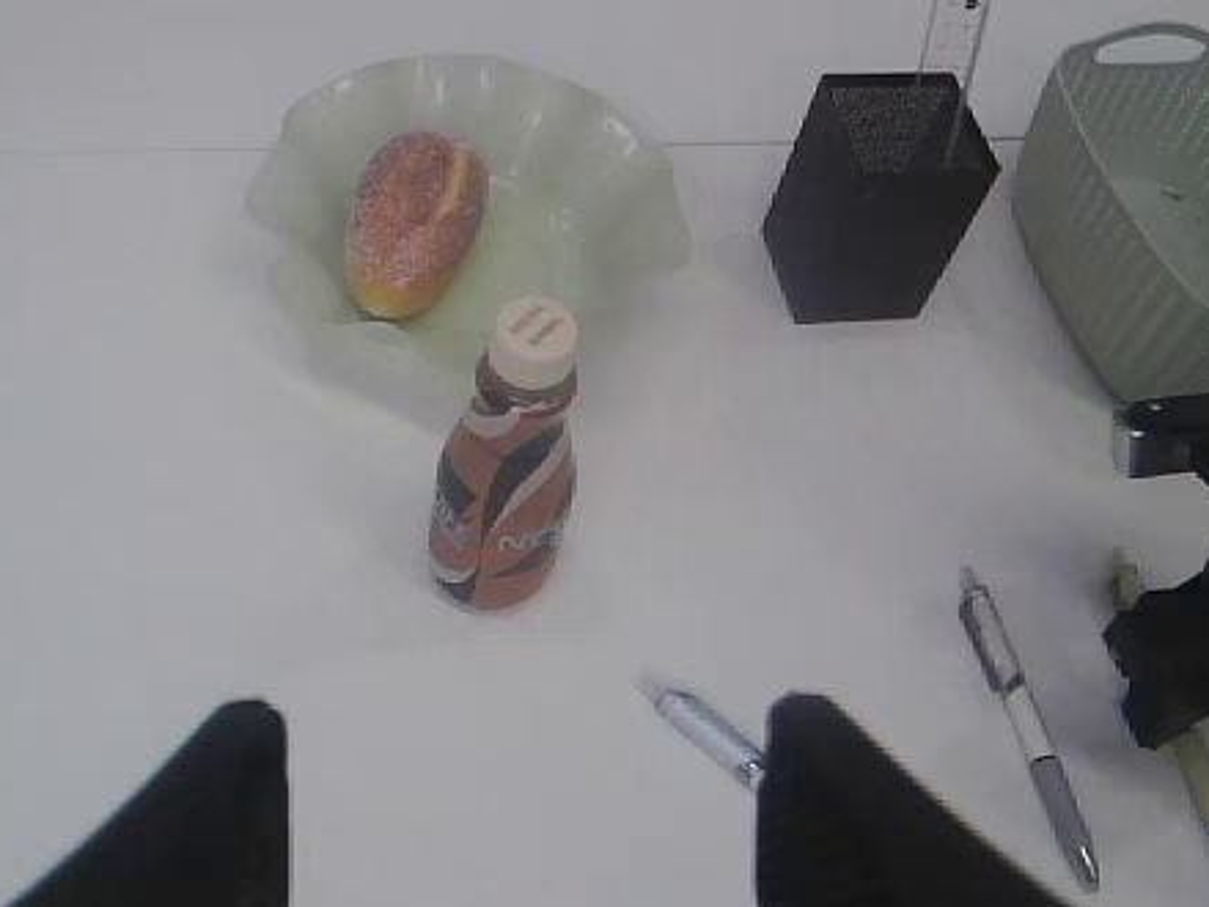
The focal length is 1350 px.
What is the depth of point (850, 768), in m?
0.103
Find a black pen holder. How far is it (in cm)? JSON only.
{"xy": [886, 182], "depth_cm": 63.5}
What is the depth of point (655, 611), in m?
0.607
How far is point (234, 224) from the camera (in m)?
0.716
